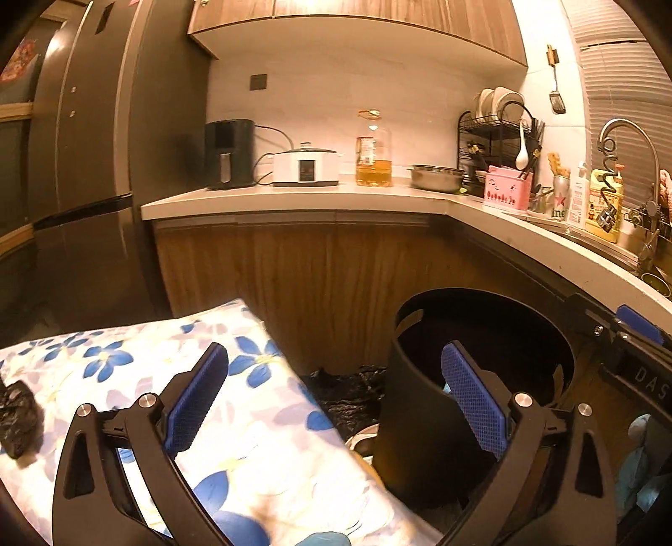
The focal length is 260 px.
Question: What's the camera depth reading for point (288, 167)? Measure in inches. Roughly is fine.
Answer: about 35 inches

Question: Given point (248, 150) and point (185, 312), return the one closer to the camera.
Answer: point (185, 312)

Question: What distance is point (198, 177) from the camera at? Measure in inches. Roughly is fine.
Answer: about 41 inches

Question: Depth difference? point (253, 106) vs. point (138, 242). Measure in inches. Roughly is fine.
Answer: about 15 inches

Question: Less than 60 inches between the lens and point (242, 256)?
Answer: yes

Question: need distance point (253, 106) to point (242, 256)
Measure in inches. Roughly is fine.
Answer: about 32 inches

